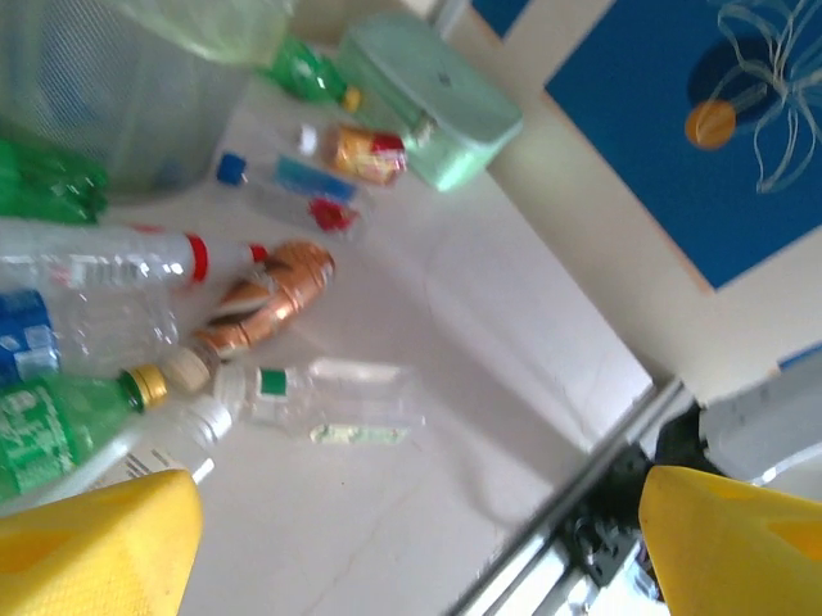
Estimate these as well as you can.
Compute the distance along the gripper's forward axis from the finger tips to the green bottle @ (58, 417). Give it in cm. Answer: Approx. 15.3 cm.
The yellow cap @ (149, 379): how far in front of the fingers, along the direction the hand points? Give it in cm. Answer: Approx. 20.7 cm.
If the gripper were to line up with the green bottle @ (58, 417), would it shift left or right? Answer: Left.
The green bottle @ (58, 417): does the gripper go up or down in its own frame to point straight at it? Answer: Down.
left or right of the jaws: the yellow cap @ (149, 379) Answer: Left.
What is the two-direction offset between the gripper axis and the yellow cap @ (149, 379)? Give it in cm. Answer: Left: 17.6 cm, down: 11.4 cm.
